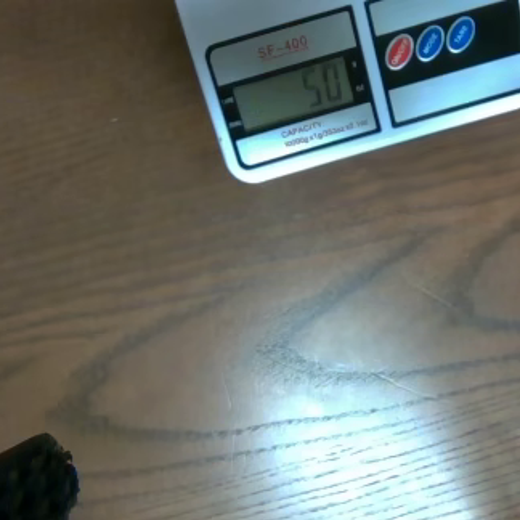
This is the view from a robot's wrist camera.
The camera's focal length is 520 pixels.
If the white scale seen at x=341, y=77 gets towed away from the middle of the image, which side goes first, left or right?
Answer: Right.
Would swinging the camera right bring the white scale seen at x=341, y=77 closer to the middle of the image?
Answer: Yes.
